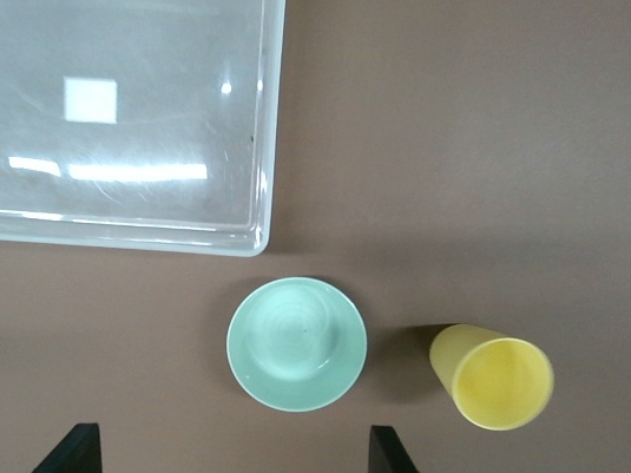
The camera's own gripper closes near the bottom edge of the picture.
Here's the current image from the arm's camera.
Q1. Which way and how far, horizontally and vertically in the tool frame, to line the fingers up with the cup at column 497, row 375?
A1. Move the gripper 206 millimeters right and 37 millimeters down.

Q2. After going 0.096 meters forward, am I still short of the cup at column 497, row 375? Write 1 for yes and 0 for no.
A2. 1

